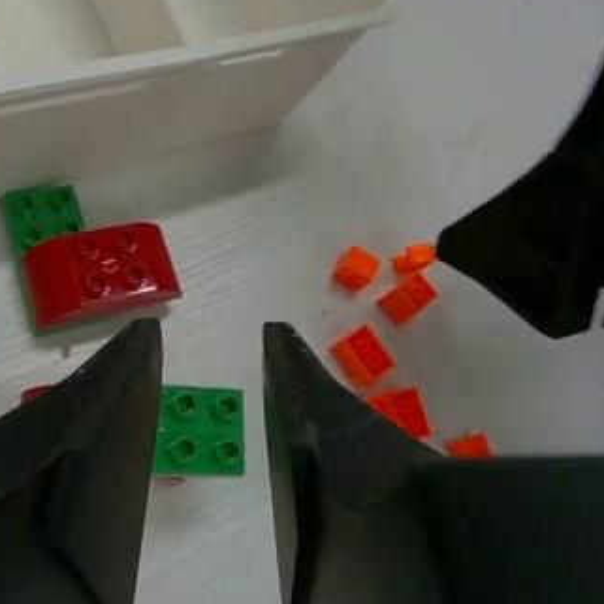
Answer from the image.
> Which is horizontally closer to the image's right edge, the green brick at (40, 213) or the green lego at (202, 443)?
the green lego
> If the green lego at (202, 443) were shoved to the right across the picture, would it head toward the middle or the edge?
the middle
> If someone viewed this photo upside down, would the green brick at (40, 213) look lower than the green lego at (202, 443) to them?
yes
